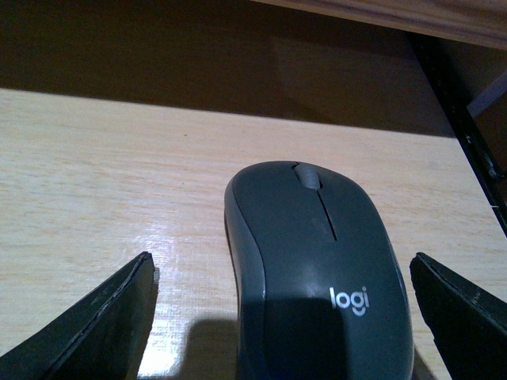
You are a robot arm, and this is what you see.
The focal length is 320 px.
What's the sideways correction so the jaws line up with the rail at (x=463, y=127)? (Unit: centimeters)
12.1 centimeters to the right
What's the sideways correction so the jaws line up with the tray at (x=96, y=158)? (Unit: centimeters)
7.6 centimeters to the left
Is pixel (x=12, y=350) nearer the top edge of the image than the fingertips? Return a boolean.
false
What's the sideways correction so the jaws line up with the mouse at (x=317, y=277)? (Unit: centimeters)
1.0 centimeters to the right
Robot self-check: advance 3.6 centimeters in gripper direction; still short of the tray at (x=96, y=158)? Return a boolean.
true
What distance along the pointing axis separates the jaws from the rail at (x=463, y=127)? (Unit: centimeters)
11.1 centimeters
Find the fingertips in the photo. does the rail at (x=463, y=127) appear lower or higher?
higher
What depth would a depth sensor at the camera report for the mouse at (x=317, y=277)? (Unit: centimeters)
8.8 centimeters
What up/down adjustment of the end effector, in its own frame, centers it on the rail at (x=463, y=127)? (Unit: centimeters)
0.9 centimeters up
